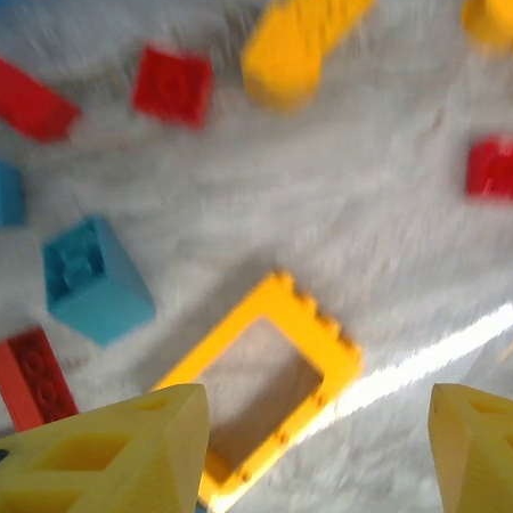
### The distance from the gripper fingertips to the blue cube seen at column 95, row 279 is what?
15.0 centimetres away.

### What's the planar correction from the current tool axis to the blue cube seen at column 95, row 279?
It's 10.2 centimetres left and 3.2 centimetres down.

